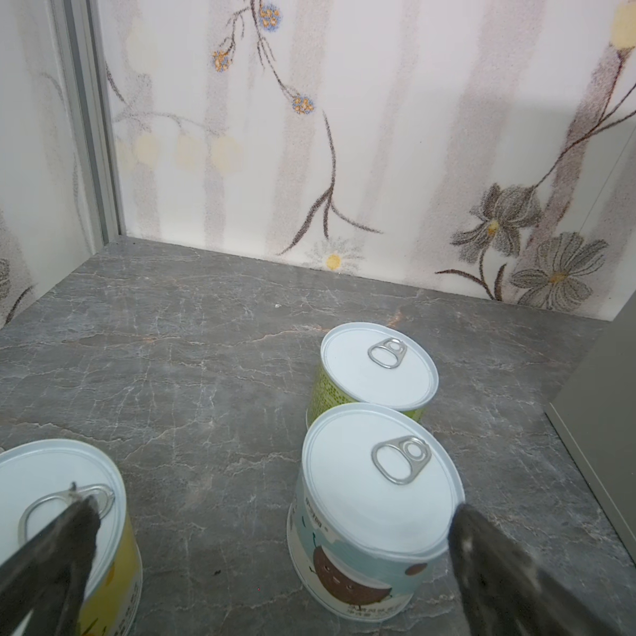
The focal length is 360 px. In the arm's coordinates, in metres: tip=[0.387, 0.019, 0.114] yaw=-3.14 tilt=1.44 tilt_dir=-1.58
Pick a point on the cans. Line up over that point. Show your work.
Cans: at (377, 484)
Where the gripper would land: below the picture
Gap right in the picture ≈ 0.056 m
Gap up in the picture ≈ 0.045 m
Picture right, in the arm's axes = (cos(yaw), sin(yaw)) = (cos(-3.14), sin(-3.14)) = (-1.000, -0.002)
Picture up, in the arm's axes = (-sin(yaw), cos(yaw)) = (0.002, -1.000)
Move = gap right · picture right + gap up · picture up = 0.056 · (-1.000, -0.002) + 0.045 · (0.002, -1.000) = (-0.056, -0.045) m
Goal = tip + move = (0.387, 0.019) + (-0.056, -0.045) = (0.331, -0.026) m
Distance to move = √((-0.056)² + (-0.045)²) = 0.072 m
Lined up already (within 0.02 m)? 0.072 ≥ 0.02, so no
